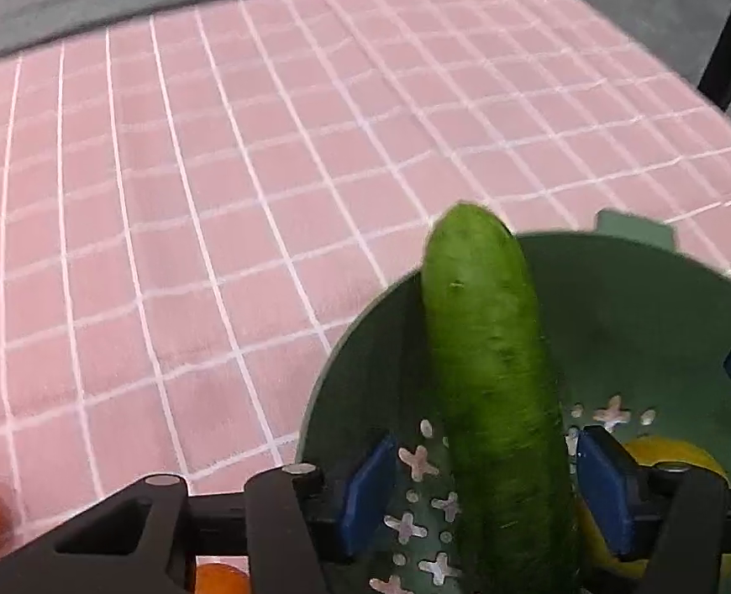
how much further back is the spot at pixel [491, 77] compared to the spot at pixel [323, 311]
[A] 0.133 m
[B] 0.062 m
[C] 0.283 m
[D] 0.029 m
A
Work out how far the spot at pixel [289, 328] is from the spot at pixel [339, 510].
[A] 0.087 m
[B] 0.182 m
B
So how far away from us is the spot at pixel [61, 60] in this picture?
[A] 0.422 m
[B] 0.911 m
A
